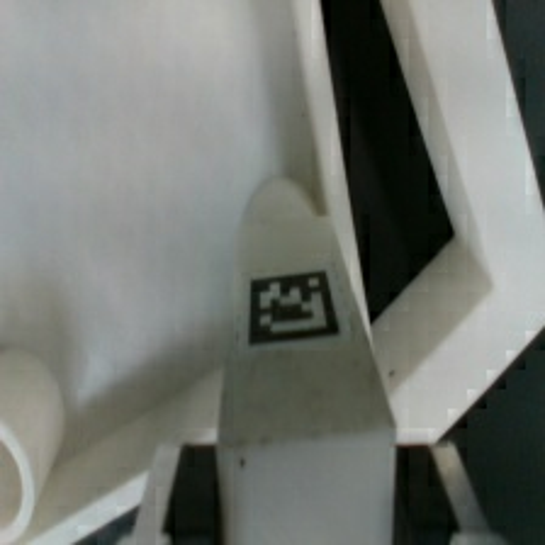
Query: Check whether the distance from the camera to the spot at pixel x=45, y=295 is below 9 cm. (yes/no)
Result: no
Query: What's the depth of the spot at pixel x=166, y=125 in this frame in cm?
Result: 14.2
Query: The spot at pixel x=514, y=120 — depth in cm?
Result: 11.9
